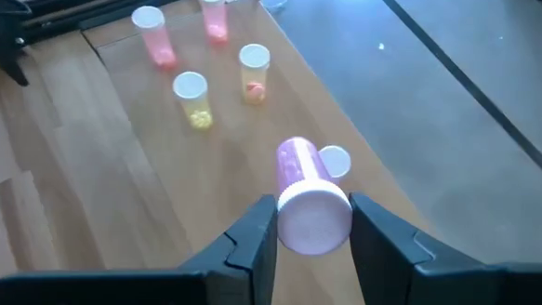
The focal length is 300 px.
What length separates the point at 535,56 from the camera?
1.692 meters

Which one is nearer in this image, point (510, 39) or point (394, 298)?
point (394, 298)

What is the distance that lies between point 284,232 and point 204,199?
7.47 inches

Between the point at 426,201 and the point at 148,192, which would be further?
the point at 426,201

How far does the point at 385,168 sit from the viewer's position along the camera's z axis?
0.297 m

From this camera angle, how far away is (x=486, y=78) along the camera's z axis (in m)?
1.597

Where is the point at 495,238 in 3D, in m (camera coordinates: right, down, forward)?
(0.963, 0.368, 1.229)

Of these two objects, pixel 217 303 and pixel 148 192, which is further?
pixel 148 192

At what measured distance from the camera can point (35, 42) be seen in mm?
515

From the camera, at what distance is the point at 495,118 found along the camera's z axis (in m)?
1.494

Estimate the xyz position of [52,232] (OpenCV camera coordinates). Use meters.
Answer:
(-0.280, 0.102, 0.399)

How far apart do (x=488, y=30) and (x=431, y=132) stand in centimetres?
89.3

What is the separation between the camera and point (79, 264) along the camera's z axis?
384 millimetres

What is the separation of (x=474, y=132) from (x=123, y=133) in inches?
62.13

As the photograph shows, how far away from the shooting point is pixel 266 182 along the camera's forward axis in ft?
0.935

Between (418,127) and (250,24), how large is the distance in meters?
1.303

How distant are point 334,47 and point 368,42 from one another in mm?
207

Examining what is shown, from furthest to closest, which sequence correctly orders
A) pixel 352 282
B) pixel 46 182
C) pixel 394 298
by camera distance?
1. pixel 46 182
2. pixel 352 282
3. pixel 394 298

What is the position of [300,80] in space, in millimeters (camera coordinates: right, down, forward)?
(34, -80, 335)

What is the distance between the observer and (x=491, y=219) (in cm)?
126.0

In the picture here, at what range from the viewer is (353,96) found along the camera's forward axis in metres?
1.487

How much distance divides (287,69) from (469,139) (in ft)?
4.743

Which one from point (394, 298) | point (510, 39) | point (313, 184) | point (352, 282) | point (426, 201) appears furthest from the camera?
point (510, 39)
